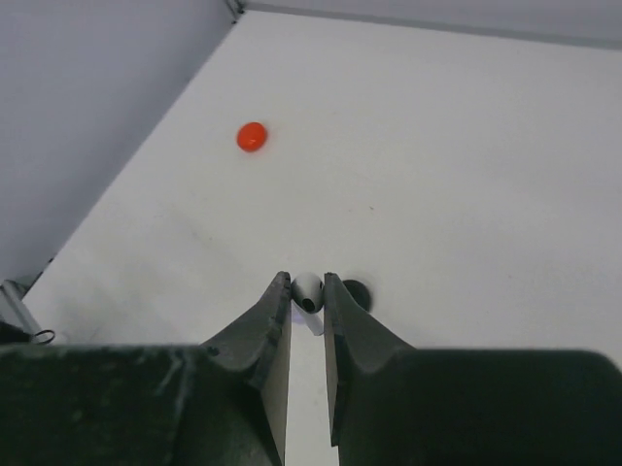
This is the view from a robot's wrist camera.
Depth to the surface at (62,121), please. approx. 67.4 centimetres
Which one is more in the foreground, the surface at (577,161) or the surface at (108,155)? the surface at (577,161)
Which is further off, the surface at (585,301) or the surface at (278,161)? the surface at (278,161)
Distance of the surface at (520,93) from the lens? approx. 45.0 centimetres
